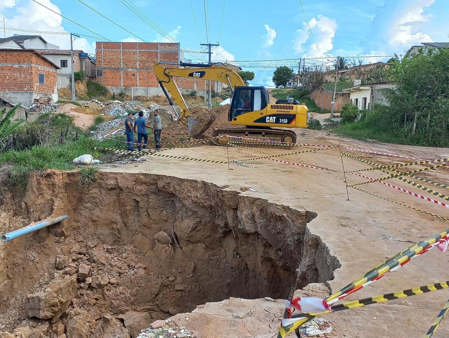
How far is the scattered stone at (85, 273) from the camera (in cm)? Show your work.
Opposite edges: (83, 264), (83, 281)
Real span ≈ 37.3 cm
Apparent span = 281 − 264 = 17 px
Focal length ≈ 340 px
Distance from the camera = focal length × real span / apparent span = 340 × 37.3 / 17 = 746.0 cm
